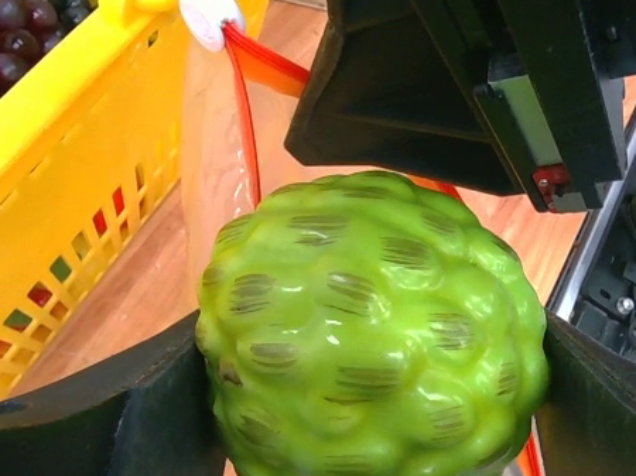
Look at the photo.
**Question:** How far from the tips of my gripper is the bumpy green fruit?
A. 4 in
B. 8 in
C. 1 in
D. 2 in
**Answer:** D. 2 in

